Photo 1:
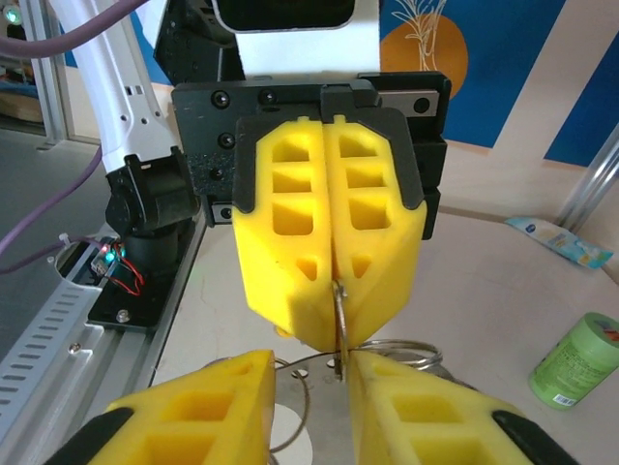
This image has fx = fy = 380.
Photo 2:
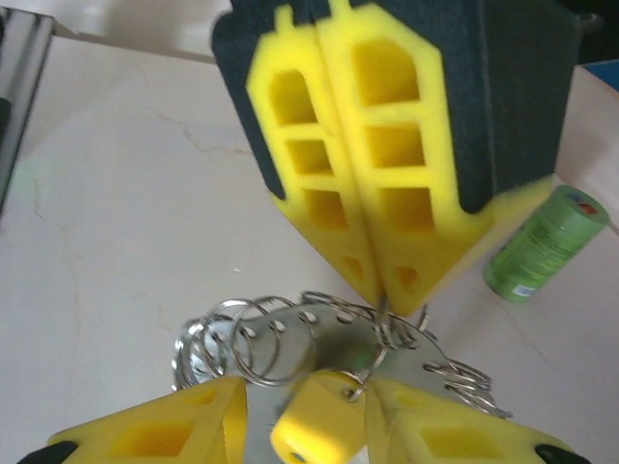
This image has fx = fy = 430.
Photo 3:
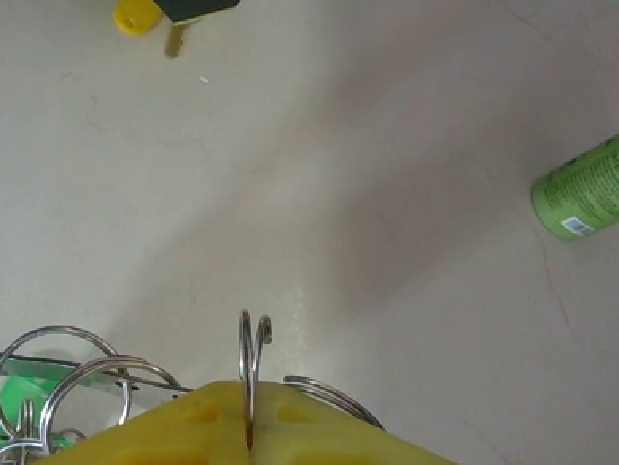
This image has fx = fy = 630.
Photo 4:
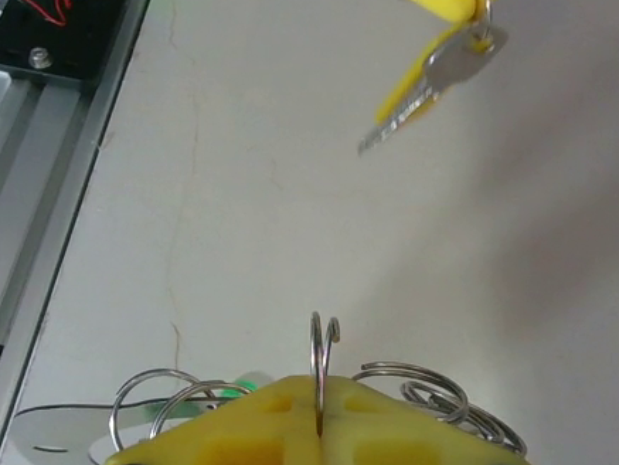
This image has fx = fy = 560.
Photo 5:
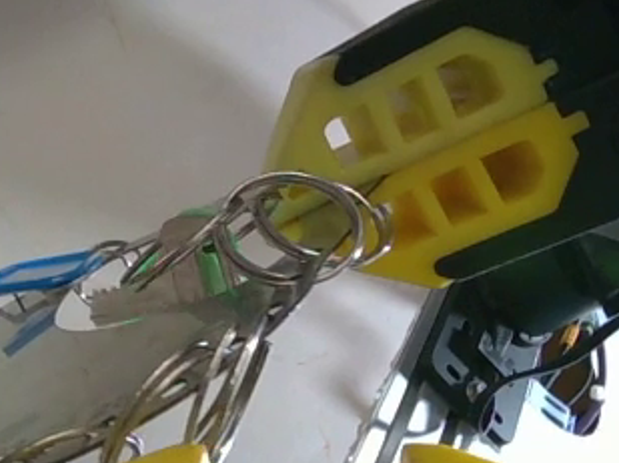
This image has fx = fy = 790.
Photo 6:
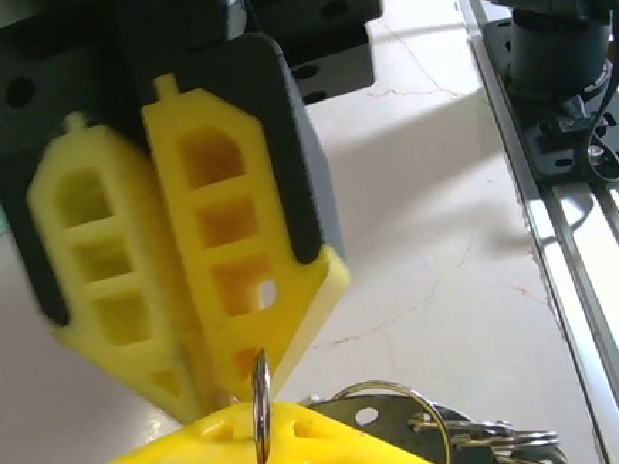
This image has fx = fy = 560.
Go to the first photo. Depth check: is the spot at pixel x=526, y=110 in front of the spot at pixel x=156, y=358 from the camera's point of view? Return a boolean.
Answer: False
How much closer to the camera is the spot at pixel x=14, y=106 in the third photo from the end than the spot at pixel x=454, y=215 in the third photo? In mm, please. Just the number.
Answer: 78
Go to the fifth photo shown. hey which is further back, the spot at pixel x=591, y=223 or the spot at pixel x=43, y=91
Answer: spot at pixel x=43, y=91
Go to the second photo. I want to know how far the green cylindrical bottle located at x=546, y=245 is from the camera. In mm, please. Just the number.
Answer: 365
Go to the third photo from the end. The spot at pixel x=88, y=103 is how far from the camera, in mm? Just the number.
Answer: 340
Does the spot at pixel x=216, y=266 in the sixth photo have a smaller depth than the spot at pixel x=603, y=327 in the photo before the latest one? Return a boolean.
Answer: True
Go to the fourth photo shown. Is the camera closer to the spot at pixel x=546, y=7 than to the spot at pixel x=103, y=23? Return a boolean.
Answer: False
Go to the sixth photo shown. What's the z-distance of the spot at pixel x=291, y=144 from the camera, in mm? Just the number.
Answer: 93
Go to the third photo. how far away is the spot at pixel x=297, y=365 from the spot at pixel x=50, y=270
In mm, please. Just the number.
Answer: 124
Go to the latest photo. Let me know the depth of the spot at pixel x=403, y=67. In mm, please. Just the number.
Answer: 498
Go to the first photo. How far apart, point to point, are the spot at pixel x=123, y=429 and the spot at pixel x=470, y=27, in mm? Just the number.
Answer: 697
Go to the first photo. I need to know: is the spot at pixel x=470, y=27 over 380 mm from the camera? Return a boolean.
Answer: True
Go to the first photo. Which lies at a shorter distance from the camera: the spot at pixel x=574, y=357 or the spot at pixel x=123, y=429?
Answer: spot at pixel x=123, y=429
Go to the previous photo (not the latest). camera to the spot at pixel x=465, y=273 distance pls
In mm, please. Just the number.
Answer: 153
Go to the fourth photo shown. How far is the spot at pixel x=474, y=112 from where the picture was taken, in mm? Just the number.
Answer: 409
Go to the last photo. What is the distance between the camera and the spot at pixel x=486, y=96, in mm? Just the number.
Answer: 449
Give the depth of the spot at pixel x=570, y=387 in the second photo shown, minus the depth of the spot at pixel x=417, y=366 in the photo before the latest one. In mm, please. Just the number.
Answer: -79
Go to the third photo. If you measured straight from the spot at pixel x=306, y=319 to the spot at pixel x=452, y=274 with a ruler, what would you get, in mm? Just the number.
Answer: 109
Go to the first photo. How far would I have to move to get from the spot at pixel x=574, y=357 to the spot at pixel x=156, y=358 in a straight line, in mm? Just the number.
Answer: 417
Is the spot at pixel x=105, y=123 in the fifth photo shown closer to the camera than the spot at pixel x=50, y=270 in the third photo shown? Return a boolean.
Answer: False
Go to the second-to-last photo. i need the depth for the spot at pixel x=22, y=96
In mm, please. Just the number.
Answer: 349
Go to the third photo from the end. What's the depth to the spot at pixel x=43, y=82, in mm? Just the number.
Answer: 339
